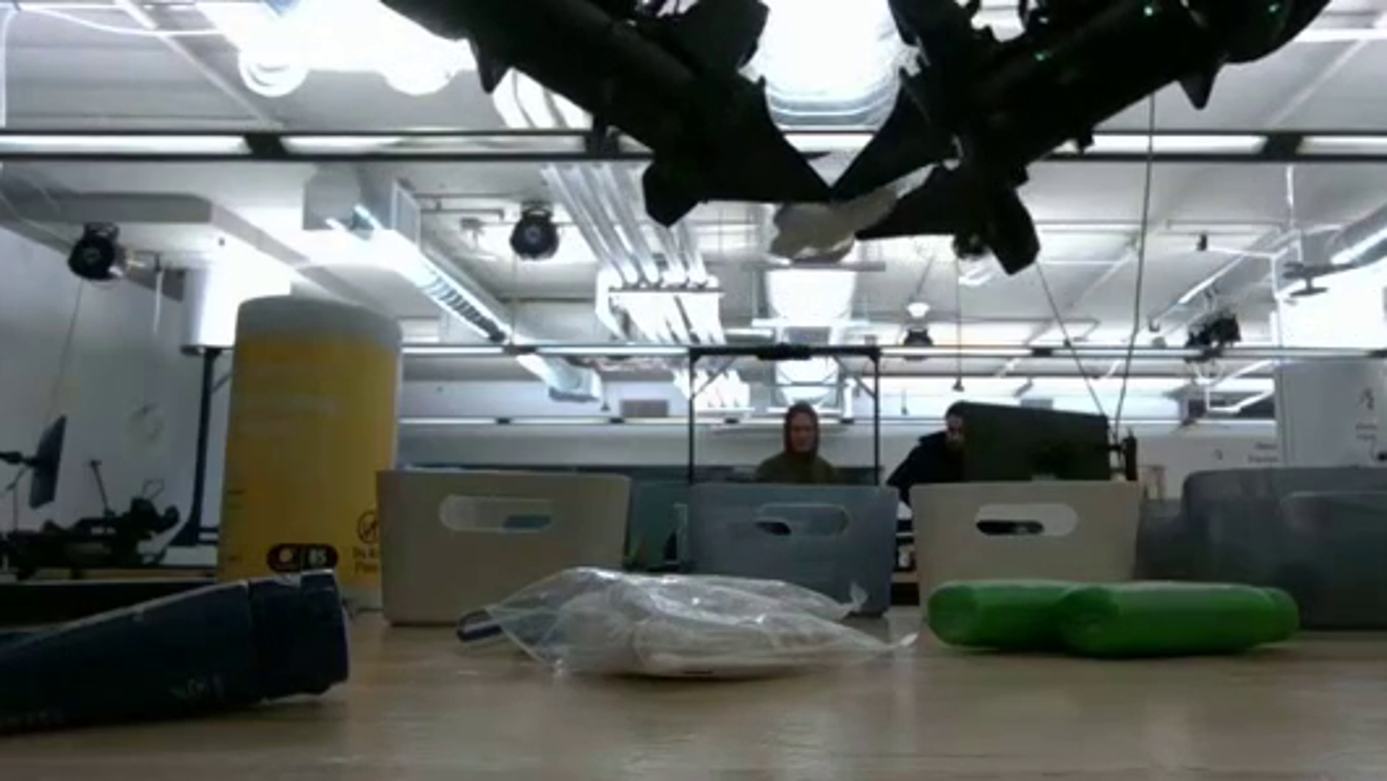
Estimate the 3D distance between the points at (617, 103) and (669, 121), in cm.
3.4
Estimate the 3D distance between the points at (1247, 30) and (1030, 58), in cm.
11.8
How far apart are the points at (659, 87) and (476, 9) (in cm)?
11.7
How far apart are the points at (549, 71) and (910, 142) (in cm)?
21.1
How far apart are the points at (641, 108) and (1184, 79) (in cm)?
30.9
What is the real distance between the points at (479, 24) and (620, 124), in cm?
9.0
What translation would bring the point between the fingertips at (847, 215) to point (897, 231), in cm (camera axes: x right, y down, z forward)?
3.1, 0.9, 0.2
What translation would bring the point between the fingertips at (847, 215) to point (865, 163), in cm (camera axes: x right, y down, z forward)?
0.9, -2.2, -2.7
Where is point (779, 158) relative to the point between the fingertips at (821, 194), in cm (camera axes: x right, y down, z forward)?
-2.6, -1.5, -2.1
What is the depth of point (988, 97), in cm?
47.7
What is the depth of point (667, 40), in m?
0.50
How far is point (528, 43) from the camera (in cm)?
48.2
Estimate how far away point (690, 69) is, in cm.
42.9
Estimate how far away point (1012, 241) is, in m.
0.54
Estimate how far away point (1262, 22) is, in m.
0.46
